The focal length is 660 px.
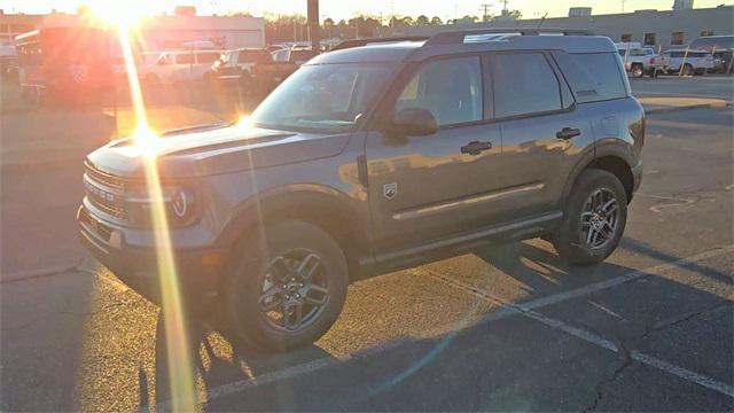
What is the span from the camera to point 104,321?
177 inches

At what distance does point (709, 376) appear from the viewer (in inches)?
147

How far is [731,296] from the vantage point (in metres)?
4.96

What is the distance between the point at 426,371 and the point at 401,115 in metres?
1.60

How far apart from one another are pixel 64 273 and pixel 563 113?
4310mm

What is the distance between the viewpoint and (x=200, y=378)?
12.3 feet

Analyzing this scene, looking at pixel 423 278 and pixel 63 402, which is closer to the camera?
pixel 63 402

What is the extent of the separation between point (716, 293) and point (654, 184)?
15.8ft

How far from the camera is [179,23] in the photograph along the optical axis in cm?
6644

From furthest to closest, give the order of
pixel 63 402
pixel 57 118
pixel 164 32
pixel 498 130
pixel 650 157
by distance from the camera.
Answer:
pixel 164 32 → pixel 57 118 → pixel 650 157 → pixel 498 130 → pixel 63 402

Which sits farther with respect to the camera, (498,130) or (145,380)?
(498,130)

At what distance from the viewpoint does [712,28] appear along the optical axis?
64250 millimetres

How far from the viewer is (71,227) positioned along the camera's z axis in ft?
22.7

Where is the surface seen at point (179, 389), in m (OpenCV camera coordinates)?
(-1.03, 1.00, 3.62)

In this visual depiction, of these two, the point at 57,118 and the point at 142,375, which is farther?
the point at 57,118

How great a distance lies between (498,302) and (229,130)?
2.33 metres

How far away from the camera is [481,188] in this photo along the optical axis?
15.7 ft

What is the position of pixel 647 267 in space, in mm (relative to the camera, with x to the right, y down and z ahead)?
(2400, 525, 5660)

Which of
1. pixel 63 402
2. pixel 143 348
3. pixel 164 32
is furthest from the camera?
pixel 164 32

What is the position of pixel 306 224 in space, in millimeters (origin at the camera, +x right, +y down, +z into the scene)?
(-369, 109, 4059)

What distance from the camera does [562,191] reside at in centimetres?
536

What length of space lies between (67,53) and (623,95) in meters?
18.2

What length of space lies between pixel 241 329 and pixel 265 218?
68cm
